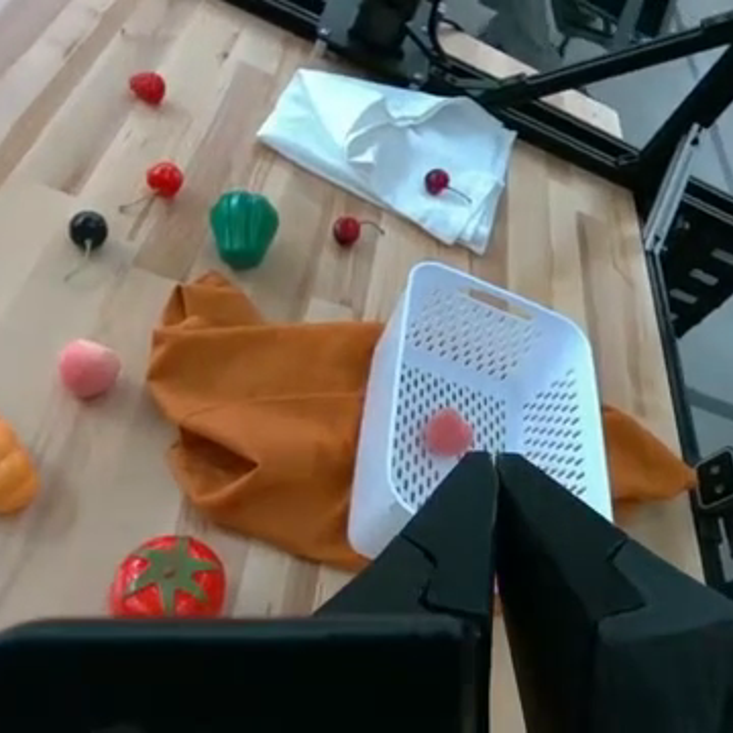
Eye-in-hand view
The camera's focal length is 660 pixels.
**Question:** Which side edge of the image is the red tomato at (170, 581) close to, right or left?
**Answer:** Left

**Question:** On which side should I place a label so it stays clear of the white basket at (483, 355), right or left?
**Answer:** Left

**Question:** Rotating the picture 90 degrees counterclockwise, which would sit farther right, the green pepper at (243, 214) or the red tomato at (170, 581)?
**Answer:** The red tomato

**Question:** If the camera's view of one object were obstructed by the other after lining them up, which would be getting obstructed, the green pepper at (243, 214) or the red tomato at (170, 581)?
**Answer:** The green pepper

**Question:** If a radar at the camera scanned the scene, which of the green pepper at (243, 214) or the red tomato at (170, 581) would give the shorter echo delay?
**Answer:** The red tomato

